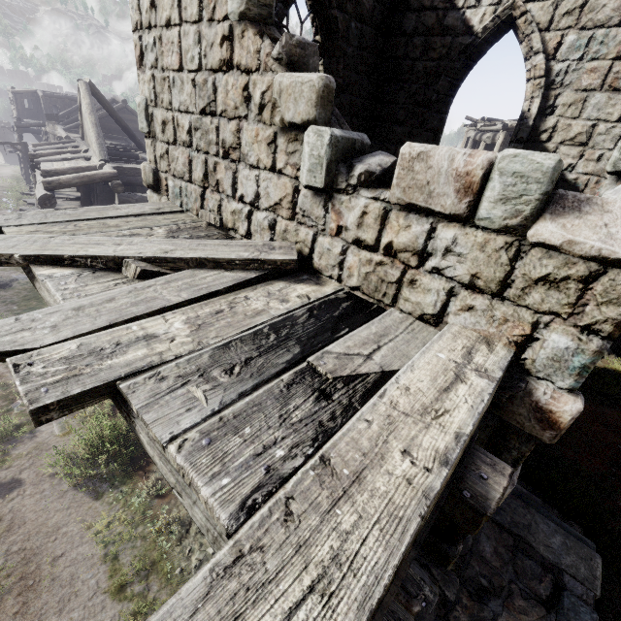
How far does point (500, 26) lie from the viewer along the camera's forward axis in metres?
5.86

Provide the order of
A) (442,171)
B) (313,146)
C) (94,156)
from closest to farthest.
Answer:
(442,171), (313,146), (94,156)

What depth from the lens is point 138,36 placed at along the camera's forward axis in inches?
161

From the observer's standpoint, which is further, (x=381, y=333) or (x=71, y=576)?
(x=71, y=576)

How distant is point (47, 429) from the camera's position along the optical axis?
8.17 metres

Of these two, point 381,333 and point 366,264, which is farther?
point 366,264

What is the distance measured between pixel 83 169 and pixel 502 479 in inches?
695

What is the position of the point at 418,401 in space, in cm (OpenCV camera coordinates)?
(59, 49, 168)

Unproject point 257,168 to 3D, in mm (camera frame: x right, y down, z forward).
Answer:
(-566, -1522, 3324)

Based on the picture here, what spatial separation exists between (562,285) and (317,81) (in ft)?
7.65

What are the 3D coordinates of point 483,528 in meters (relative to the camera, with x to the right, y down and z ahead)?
(3.31, 4.16, 5.93)

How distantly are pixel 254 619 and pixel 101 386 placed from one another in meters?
1.24

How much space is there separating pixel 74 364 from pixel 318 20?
23.9ft

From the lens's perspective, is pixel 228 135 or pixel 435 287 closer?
pixel 435 287

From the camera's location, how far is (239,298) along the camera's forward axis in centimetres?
253

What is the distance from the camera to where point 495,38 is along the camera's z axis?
603 cm

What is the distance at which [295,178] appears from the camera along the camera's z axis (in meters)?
3.02

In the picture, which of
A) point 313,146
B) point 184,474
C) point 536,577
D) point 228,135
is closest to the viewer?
point 184,474

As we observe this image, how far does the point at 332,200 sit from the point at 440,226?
3.30ft

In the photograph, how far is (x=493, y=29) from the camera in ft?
19.3

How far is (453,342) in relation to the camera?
7.13 feet

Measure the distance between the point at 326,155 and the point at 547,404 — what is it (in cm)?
248

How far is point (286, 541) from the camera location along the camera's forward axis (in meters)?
1.08
